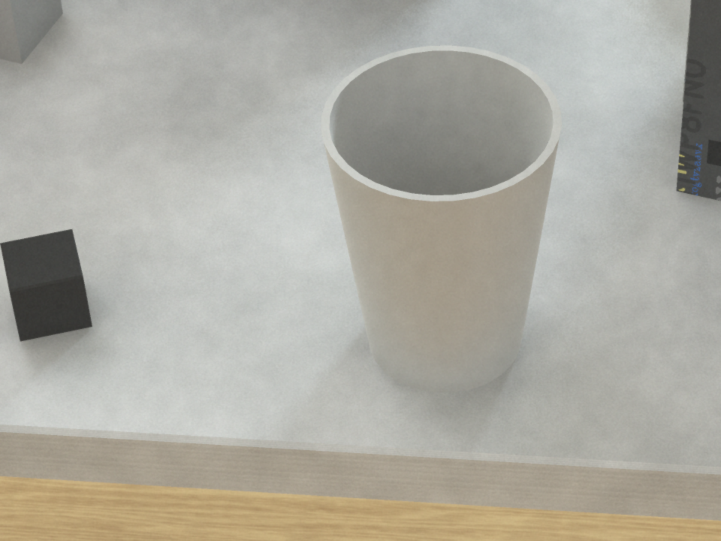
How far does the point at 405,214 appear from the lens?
2.426 feet

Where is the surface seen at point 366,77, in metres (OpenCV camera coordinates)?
(0.002, -0.070, 0.785)

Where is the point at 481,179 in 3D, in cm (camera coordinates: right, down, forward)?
(4.6, -3.5, 81.9)

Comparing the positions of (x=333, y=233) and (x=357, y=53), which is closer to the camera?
(x=333, y=233)

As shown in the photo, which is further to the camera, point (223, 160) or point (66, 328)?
point (223, 160)

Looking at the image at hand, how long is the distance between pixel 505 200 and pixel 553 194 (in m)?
0.16

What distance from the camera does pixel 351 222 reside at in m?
0.77

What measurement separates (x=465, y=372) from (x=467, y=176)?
7.5 cm

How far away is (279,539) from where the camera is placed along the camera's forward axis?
1.93 metres

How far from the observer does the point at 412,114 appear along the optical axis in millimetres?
805

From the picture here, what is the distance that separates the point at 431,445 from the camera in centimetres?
79.7

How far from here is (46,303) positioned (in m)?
0.83

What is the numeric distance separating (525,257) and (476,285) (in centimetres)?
2.2

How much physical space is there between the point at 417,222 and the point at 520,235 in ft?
0.14

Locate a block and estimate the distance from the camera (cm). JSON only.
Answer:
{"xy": [46, 285], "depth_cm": 82.7}

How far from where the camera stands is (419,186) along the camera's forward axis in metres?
0.82

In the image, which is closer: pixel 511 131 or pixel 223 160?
pixel 511 131

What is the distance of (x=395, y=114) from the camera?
2.631ft
